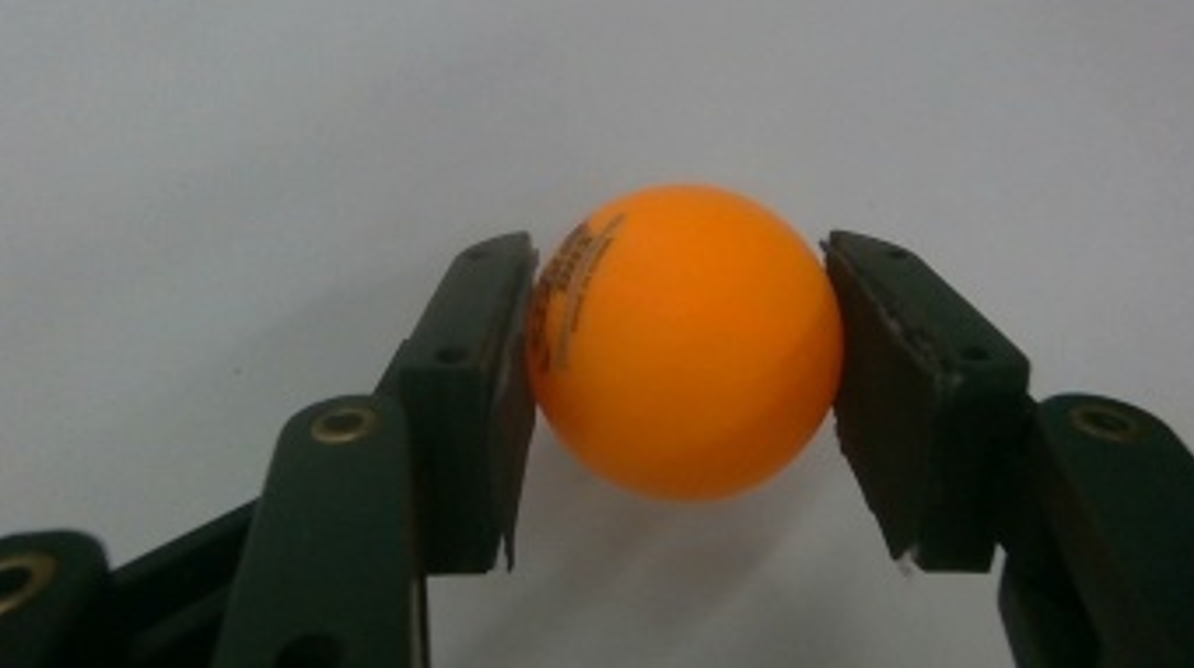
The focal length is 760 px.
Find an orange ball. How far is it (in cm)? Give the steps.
Pixel: (688, 344)
Opposite edges: (688, 187), (688, 498)
Size in the image = 498 - 187 = 311 px
True size ≈ 3.2 cm
Distance from the camera = focal length · true size / size in the image = 760 · 3.2 / 311 = 7.8 cm
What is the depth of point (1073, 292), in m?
0.16
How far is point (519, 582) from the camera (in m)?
0.12
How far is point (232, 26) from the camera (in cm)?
17.0
